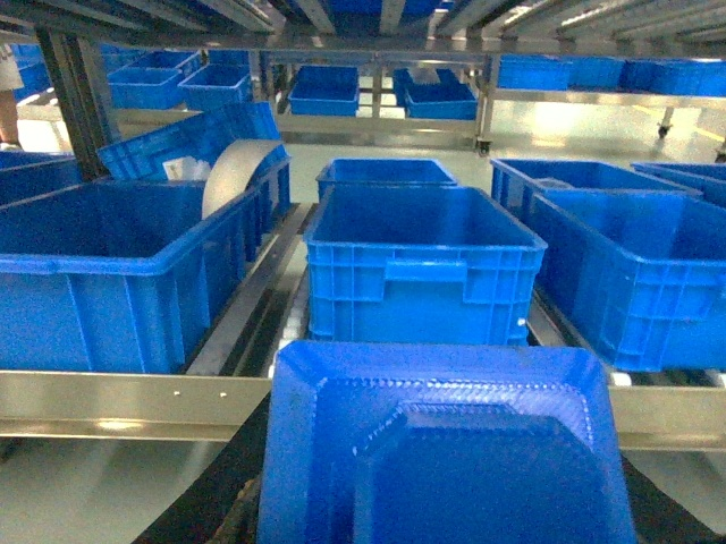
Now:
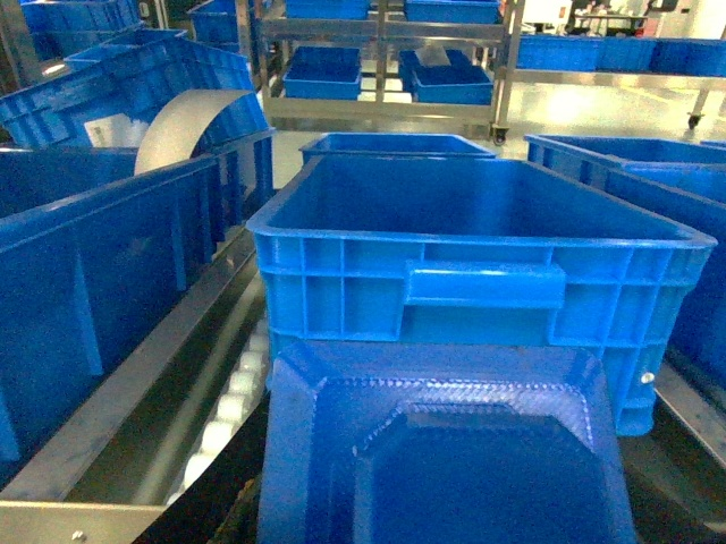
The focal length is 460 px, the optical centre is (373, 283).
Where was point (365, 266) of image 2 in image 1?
[365, 260]
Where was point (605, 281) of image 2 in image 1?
[490, 267]
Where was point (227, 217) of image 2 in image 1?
[262, 226]
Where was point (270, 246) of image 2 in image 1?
[315, 251]
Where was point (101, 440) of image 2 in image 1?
[224, 355]
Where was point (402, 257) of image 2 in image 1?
[383, 256]
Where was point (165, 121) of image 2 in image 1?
[224, 164]
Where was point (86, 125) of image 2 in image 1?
[164, 164]
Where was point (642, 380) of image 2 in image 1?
[518, 323]
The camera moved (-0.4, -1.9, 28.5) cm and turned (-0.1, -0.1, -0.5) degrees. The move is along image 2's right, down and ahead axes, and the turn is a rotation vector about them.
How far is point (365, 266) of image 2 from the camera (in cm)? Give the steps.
Same point in image 1: (365, 260)
Lens distortion: small
Corrected for the turn = (365, 260) rotated by (0.1, 0.1, 0.5) degrees = (366, 259)
Parallax in y = 259 − 266 = -7 px, too small to triangulate
Estimated depth ≈ 30.8 cm
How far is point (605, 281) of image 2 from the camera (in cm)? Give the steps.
Same point in image 1: (490, 267)
Lens distortion: small
Corrected for the turn = (490, 267) rotated by (0.1, 0.1, 0.5) degrees = (491, 267)
Parallax in x = 491 − 605 = -114 px
Pixels from centre = 491 − 373 = 118 px
Depth = (focal length × move right − pixels from centre × move ahead) ÷ parallax = (460 × (-0.4) − 118 × 28.5) ÷ (-114) = (-184 − 3363) ÷ (-114) = -3547 ÷ (-114) = 31.1 cm
